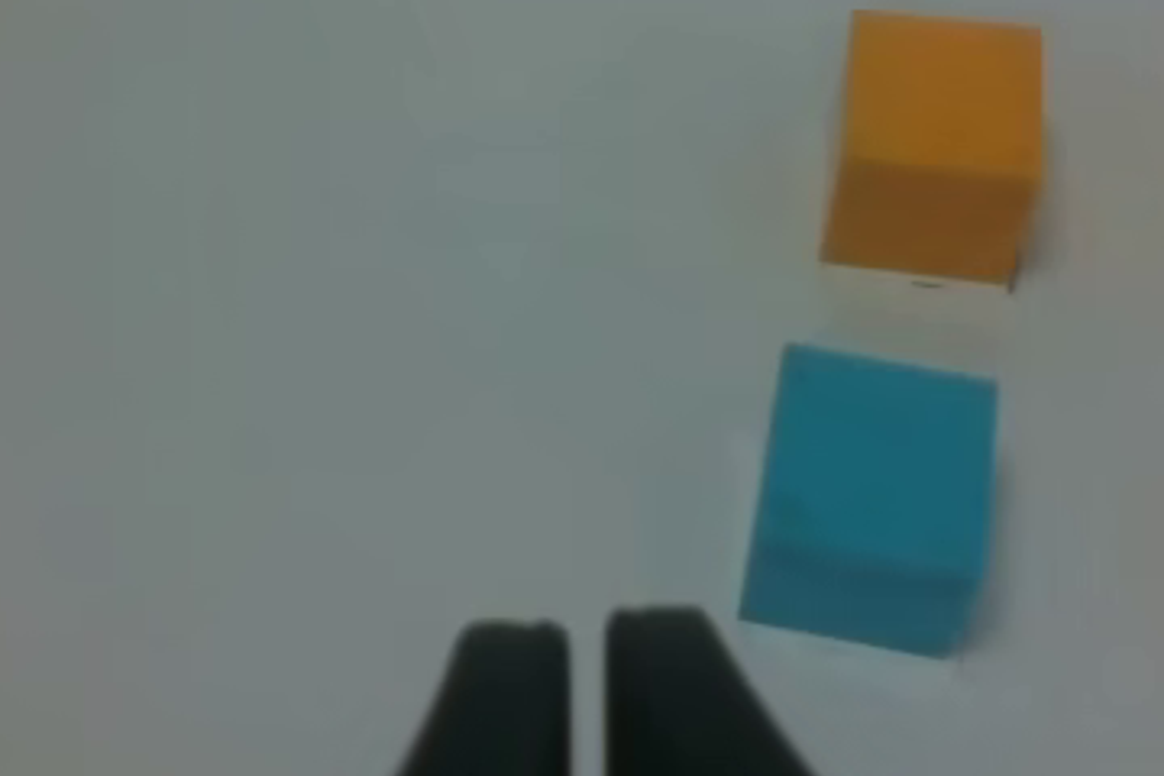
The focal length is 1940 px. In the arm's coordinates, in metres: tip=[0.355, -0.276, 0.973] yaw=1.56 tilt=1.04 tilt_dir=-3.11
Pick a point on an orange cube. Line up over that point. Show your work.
Orange cube: pixel (936, 140)
Spot straight below the gripper: below the image
Offset right in the image ≈ 0.073 m
Offset up in the image ≈ 0.205 m
Image right, in the arm's axes = (cos(yaw), sin(yaw)) = (cos(1.56), sin(1.56)) = (0.011, 1.000)
Image up, in the arm's axes = (-sin(yaw), cos(yaw)) = (-1.000, 0.011)
Move = offset right * image right + offset up * image up = 0.073 * (0.011, 1.000) + 0.205 * (-1.000, 0.011) = (-0.204, 0.075) m
Target = tip + move = (0.355, -0.276) + (-0.204, 0.075) = (0.151, -0.201) m
Distance to move = sqrt((-0.204)^2 + 0.075^2) = 0.217 m
Already lined up (within 0.02 m)? 0.217 >= 0.02, so no
